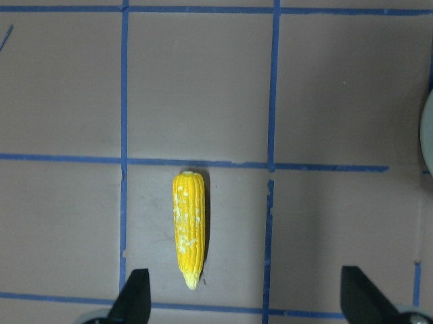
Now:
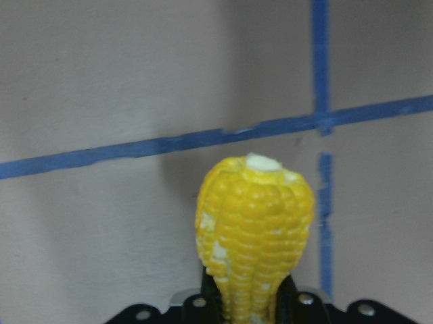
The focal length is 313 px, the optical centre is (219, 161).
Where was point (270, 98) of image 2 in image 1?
[250, 152]
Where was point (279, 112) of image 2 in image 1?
[253, 159]
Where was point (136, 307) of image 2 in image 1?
on the gripper
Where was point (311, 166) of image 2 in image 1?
[265, 184]
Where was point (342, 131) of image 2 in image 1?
[280, 171]
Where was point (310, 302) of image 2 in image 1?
on the gripper
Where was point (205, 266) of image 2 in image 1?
on the gripper
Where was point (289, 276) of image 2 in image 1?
on the gripper
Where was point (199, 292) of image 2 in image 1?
on the gripper
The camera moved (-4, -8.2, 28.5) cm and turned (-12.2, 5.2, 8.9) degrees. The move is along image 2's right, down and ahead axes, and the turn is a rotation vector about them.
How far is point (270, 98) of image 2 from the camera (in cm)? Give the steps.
Same point in image 1: (250, 152)
Lens distortion: small
Corrected for the turn = (250, 152) rotated by (12.2, -5.2, -8.9) degrees = (215, 82)
Disparity in x = 215 - 270 = -55 px
Pixels from centre = 215 - 219 = -4 px
Depth = (focal length * move right - pixels from centre * move ahead) / disparity = (313 * (-4) - (-4) * 28.5) / (-55) = (-1252 - (-114)) / (-55) = -1138 / (-55) = 20.7 cm
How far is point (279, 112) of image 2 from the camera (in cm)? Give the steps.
Same point in image 1: (253, 159)
Lens distortion: small
Corrected for the turn = (253, 159) rotated by (12.2, -5.2, -8.9) degrees = (219, 88)
Disparity in x = 219 - 279 = -60 px
Pixels from centre = 219 - 219 = 0 px
Depth = (focal length * move right - pixels from centre * move ahead) / disparity = (313 * (-4) - 0 * 28.5) / (-60) = (-1252 - 0) / (-60) = -1252 / (-60) = 20.9 cm
